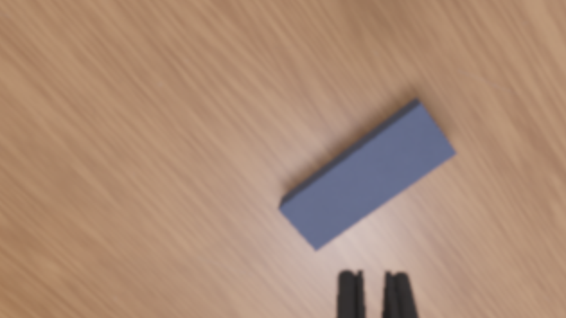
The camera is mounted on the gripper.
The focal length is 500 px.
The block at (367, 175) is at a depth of 0.215 m.
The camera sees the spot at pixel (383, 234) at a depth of 0.239 m.
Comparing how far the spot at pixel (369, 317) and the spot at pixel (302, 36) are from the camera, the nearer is the spot at pixel (302, 36).
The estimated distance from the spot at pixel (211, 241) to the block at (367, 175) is 0.087 m.
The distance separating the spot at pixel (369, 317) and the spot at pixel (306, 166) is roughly 0.089 m.
